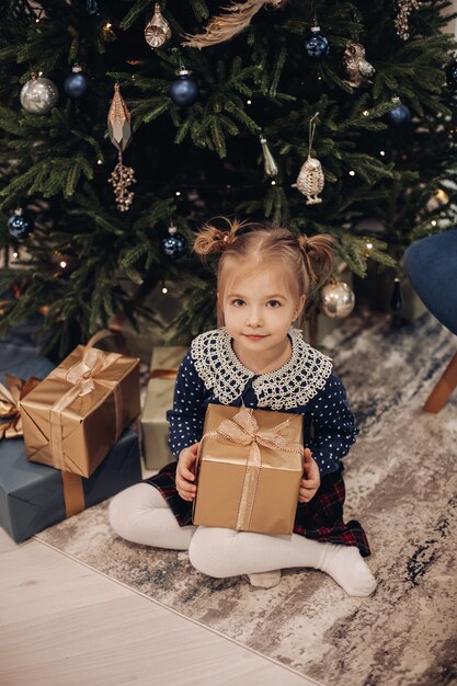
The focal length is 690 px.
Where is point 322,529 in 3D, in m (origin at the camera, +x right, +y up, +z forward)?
(0.18, -0.36, 1.34)

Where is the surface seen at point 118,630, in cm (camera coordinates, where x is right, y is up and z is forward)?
(-20, -52, 124)

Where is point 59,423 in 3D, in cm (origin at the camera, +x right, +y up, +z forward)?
(-34, -16, 137)

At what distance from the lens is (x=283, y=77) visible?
60.2 inches

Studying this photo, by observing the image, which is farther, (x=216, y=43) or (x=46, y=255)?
(x=46, y=255)

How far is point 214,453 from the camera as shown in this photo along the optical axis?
118 centimetres

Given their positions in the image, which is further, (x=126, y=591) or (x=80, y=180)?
(x=80, y=180)

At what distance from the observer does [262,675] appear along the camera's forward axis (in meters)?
1.15

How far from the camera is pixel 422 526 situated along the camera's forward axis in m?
1.45

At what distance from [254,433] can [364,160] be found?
26.0 inches

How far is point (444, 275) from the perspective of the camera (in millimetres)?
1417

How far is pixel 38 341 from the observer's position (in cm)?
181

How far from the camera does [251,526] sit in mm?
1240

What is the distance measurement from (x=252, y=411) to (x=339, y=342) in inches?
34.7

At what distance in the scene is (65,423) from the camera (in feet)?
4.48

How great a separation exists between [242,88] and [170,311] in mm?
851

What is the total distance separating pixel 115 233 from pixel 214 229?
0.39 meters

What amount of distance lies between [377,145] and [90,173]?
0.71 m

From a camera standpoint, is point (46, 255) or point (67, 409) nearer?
point (67, 409)

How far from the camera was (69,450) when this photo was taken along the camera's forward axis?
1.38 m

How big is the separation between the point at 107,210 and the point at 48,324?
33cm
